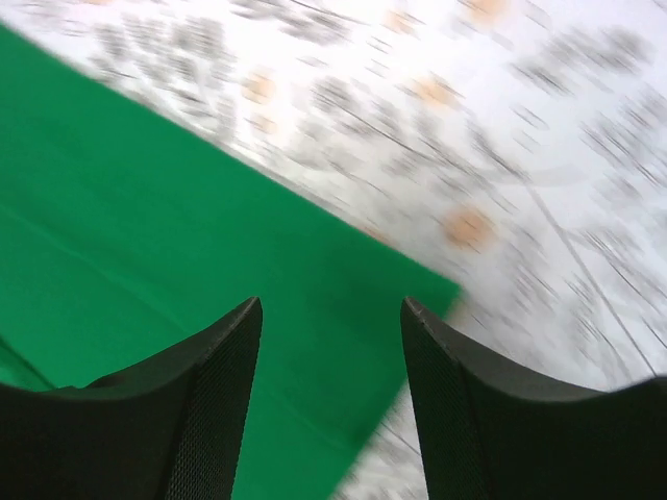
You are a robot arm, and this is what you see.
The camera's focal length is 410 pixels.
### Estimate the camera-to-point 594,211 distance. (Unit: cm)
roughly 18.5 centimetres

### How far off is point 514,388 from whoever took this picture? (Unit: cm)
roughly 7.0 centimetres

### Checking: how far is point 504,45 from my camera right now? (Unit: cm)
roughly 18.7 centimetres

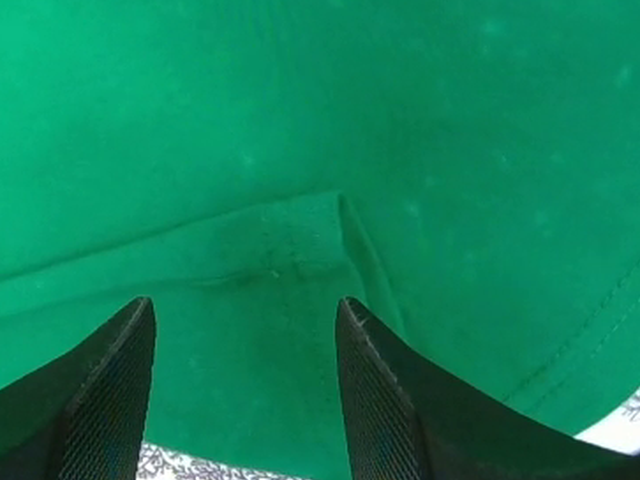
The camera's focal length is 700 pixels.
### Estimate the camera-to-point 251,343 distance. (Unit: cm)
roughly 18.7 centimetres

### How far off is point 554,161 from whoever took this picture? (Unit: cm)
roughly 16.8 centimetres

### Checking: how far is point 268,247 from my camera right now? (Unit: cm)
roughly 18.0 centimetres

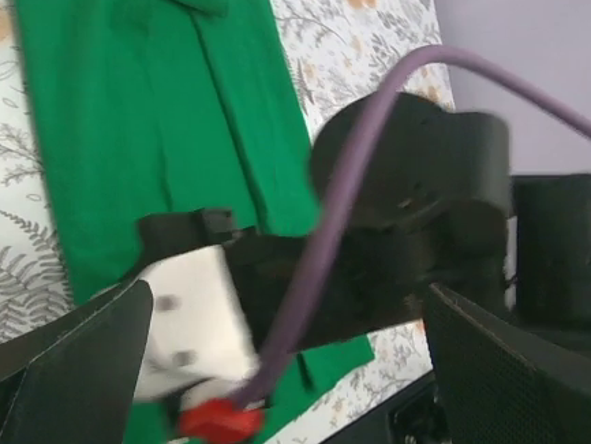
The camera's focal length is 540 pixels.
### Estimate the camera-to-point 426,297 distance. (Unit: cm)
roughly 14.5 centimetres

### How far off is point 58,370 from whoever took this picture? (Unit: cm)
roughly 9.1 centimetres

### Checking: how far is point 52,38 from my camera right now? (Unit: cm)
roughly 33.5 centimetres

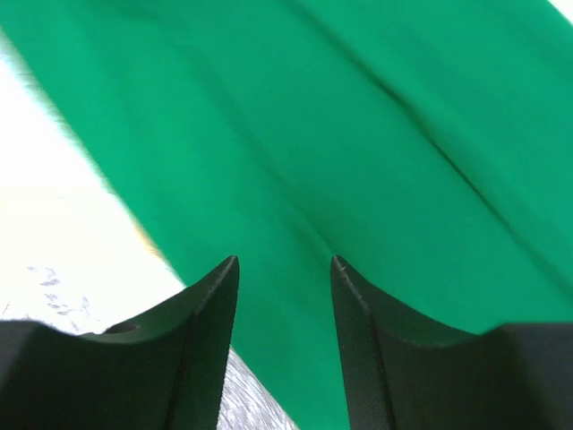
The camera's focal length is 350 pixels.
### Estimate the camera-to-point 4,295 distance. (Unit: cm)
roughly 24.9 centimetres

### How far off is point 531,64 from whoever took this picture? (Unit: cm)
roughly 19.8 centimetres

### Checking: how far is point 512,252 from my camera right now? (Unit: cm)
roughly 20.7 centimetres

